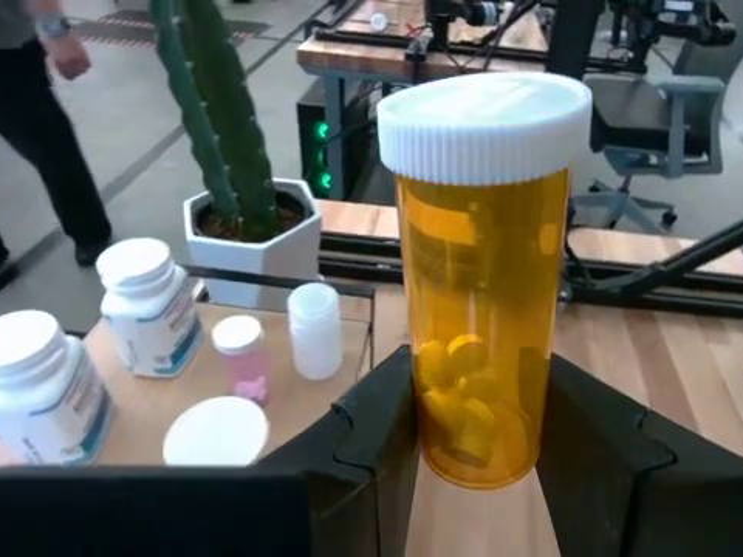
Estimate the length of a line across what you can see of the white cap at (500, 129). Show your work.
True size ≈ 2.9 cm
Opposite edges: (378, 129), (588, 129)
Apparent size = 588 - 378 = 210 px
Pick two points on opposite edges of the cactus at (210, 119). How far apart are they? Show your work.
True size ≈ 6.5 cm
Opposite edges: (185, 128), (252, 105)
Apparent size = sqrt((252 - 185)^2 + (128 - 105)^2) = 71 px
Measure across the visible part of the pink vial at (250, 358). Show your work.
True size ≈ 2.3 cm
Opposite edges: (228, 366), (266, 353)
Apparent size = sqrt((266 - 228)^2 + (366 - 353)^2) = 40 px
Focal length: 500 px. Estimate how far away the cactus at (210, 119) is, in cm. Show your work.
Depth = focal length * true size / apparent size = 500 * 6.5 / 71 = 45.8 cm
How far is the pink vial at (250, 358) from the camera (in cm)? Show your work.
Depth = focal length * true size / apparent size = 500 * 2.3 / 40 = 28.8 cm
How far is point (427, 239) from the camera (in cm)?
7.3
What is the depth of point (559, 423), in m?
0.082
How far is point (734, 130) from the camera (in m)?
3.512
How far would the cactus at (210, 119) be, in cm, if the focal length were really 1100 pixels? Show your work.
Depth = focal length * true size / apparent size = 1100 * 6.5 / 71 = 100.7 cm
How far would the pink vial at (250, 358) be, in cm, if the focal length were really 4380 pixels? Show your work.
Depth = focal length * true size / apparent size = 4380 * 2.3 / 40 = 251.8 cm
